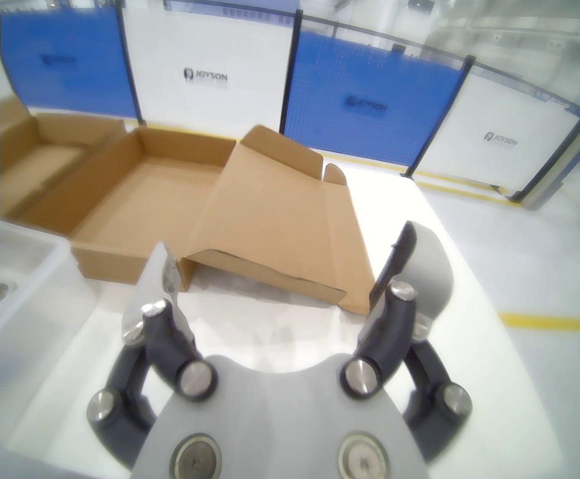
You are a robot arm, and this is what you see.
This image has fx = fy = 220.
What distance separates pixel (x=257, y=299) from pixel (x=338, y=188)?
A. 20.2 cm
B. 32.5 cm
B
Guess how far pixel (x=265, y=158) is from the lens.
A. 87.9 cm
B. 45.8 cm
C. 169.0 cm
B
Camera distance of pixel (x=202, y=269)?
A. 167.8 cm
B. 54.1 cm
C. 30.7 cm
D. 95.2 cm
C
